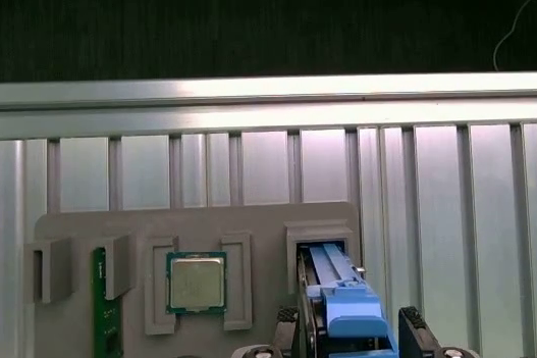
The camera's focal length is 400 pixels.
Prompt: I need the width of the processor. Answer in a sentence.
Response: Edge to edge, the processor spans 0.035 m.

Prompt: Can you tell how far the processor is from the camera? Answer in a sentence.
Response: Relative to the camera, the processor sits at a depth of 0.246 m.

